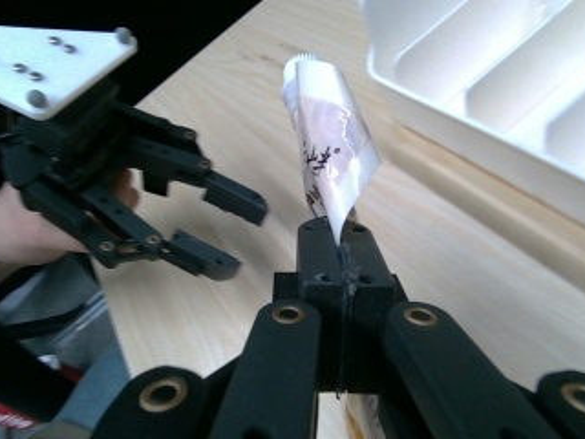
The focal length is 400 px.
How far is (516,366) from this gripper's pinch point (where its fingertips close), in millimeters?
137

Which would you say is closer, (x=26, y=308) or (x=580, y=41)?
(x=580, y=41)

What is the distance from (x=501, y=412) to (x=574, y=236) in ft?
0.65

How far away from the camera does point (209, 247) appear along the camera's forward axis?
0.21m

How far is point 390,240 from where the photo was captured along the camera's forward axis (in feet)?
0.82

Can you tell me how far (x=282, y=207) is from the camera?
302 mm

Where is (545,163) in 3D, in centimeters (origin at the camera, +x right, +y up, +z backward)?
(11.5, 2.6, -18.1)

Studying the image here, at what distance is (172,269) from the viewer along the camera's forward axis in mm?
314

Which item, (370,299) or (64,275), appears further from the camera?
(64,275)

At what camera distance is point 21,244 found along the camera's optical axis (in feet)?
0.82

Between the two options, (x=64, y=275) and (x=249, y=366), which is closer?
(x=249, y=366)

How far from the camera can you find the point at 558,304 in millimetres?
192

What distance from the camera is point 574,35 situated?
0.23 m

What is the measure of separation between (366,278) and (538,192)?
180 mm

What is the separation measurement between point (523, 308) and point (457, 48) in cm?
16.9

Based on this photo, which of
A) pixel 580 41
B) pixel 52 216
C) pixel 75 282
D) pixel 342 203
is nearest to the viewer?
pixel 342 203

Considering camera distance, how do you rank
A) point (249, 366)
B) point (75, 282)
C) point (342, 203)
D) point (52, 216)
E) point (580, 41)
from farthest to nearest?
1. point (75, 282)
2. point (580, 41)
3. point (52, 216)
4. point (342, 203)
5. point (249, 366)

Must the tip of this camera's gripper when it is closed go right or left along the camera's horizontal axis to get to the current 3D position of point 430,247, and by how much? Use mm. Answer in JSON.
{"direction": "right", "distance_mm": 73}

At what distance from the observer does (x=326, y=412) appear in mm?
209

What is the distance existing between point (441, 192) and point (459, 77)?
3.45 inches

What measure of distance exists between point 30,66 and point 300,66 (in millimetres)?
119

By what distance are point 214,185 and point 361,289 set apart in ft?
0.57

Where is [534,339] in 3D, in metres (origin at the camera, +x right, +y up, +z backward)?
(0.115, -0.057, -0.188)

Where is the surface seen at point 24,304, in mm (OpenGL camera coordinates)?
(-990, -314, -1452)

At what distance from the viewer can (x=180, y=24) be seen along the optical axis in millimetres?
659

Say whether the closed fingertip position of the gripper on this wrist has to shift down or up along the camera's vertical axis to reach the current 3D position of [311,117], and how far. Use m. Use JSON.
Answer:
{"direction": "up", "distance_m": 0.035}

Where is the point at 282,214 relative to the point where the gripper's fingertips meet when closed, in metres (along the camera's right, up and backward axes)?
(-0.016, 0.010, -0.186)
